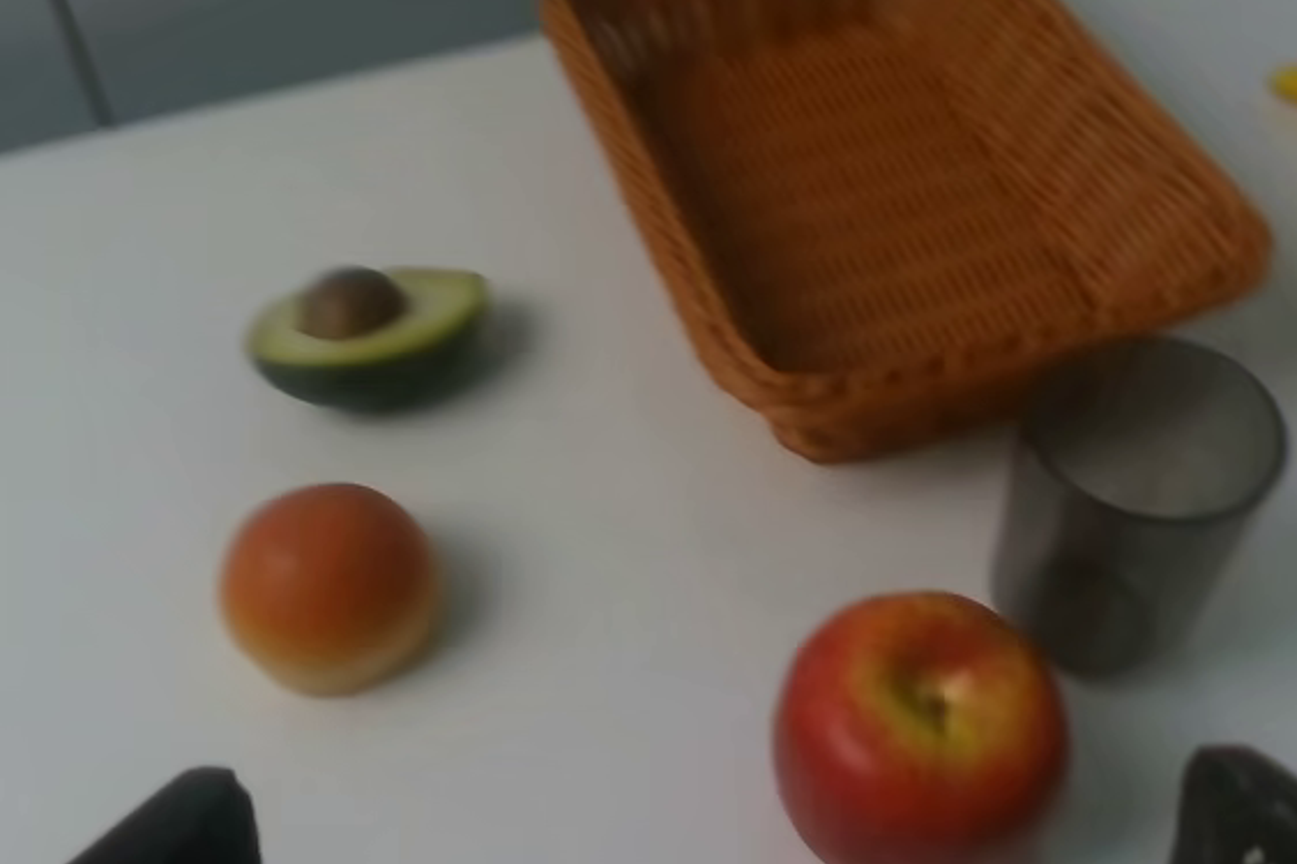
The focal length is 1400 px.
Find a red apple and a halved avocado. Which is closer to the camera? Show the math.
Red apple: pixel (920, 736), depth ~ 36.1 cm
Halved avocado: pixel (367, 330), depth ~ 50.4 cm
Compare the depths: 36.1 < 50.4
Closer: red apple
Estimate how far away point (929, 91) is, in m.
0.622
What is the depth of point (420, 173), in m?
0.629
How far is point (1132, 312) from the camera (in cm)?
45.3
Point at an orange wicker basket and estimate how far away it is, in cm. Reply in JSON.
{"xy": [1203, 213], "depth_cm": 49.4}
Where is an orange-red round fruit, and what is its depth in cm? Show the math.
Position in the image: (330, 584)
Edge pixels: (255, 512), (406, 663)
Size in the image = sqrt((406 - 255)**2 + (663 - 512)**2) = 214 px
Actual size ~ 6.8 cm
Distance = focal length * actual size / size in the image = 1400 * 6.8 / 214 = 44.5 cm
